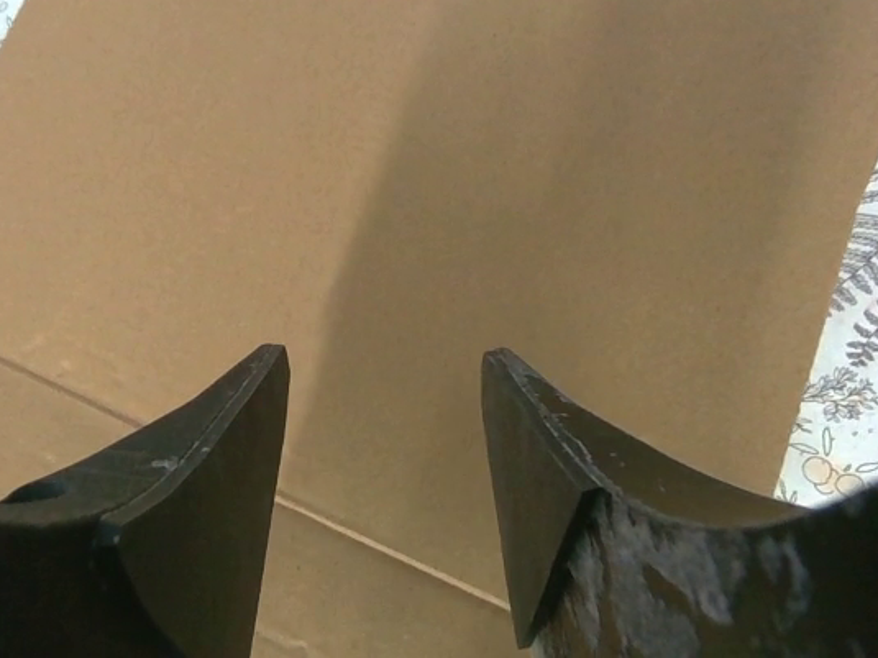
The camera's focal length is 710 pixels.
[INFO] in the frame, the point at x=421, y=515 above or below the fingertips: Below.
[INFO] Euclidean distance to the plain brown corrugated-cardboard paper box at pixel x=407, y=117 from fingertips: 3.2 in.
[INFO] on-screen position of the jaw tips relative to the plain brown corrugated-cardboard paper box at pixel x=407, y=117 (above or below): Below.
